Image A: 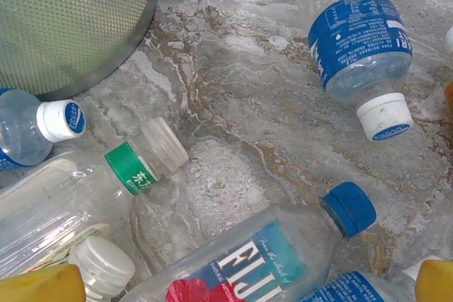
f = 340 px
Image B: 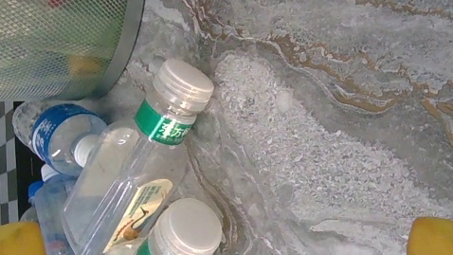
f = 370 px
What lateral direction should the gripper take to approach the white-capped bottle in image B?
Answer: Left
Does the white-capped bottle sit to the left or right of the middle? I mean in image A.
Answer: Left
